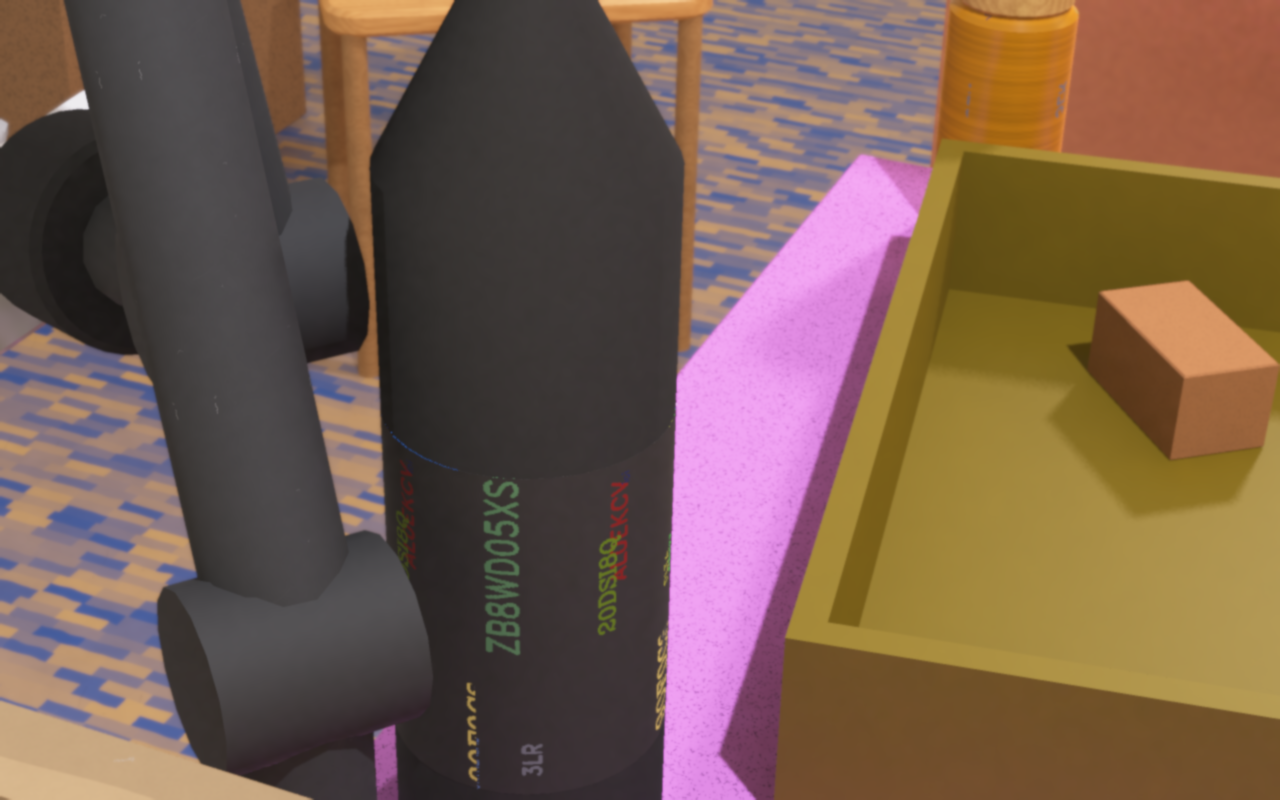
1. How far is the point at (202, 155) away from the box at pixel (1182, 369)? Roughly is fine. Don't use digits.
Forty-eight centimetres
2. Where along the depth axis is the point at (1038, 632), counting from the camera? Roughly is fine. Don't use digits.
Eighty-one centimetres
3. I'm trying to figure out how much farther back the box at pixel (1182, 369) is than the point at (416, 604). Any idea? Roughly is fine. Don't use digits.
Thirty-two centimetres
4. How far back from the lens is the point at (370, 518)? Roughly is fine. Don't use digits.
Two hundred thirty-four centimetres
